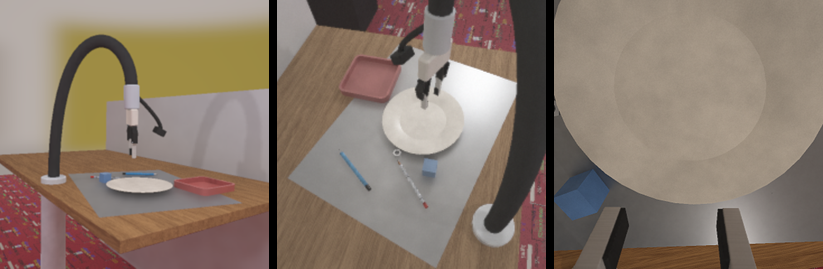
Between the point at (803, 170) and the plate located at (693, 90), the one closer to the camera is the plate located at (693, 90).
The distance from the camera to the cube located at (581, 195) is 210 millimetres.
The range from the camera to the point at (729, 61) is 173 millimetres.
